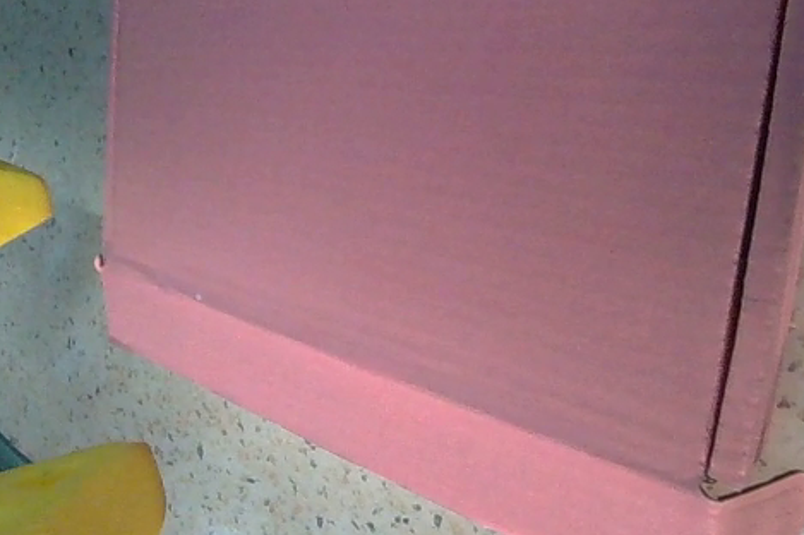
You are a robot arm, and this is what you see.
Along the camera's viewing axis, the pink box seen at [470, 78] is 0.131 m out.
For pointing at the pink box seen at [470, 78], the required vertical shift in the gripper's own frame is up.
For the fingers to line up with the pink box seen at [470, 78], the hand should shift 0.004 m to the left.
